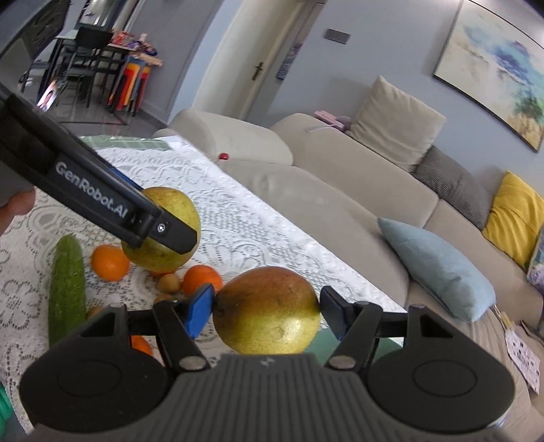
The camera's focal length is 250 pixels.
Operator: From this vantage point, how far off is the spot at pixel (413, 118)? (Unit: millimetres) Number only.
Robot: 1095
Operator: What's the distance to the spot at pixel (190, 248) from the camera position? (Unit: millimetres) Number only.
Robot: 160
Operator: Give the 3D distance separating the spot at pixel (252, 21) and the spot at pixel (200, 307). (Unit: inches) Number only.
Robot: 116.2
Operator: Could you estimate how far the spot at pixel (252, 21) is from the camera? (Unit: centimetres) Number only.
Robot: 203.5
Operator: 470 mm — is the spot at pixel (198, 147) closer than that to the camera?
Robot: nope
